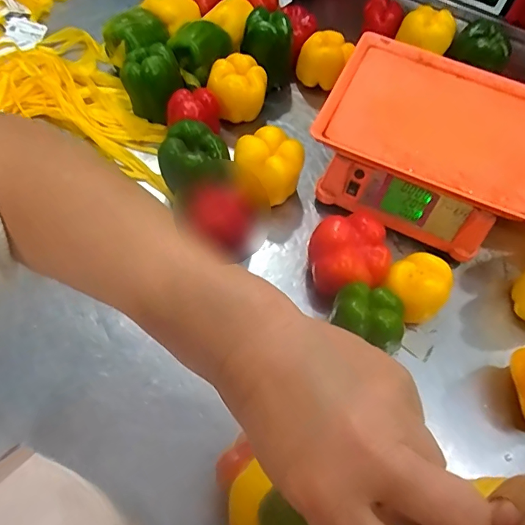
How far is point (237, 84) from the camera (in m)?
0.68
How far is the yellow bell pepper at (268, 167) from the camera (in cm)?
63.3
